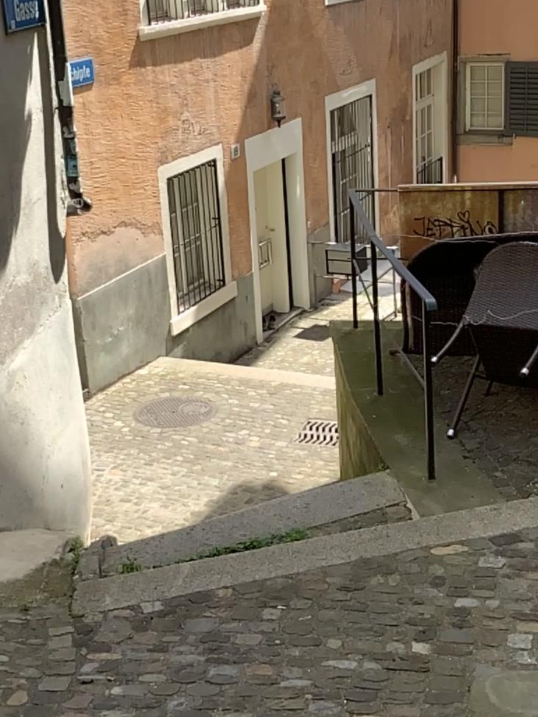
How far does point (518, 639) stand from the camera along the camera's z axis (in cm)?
380

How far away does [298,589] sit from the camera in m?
4.31

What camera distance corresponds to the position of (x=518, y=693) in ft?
11.2

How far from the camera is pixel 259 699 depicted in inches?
137

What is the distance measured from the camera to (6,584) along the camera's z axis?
14.7 feet

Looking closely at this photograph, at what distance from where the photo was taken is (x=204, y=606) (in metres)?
4.25
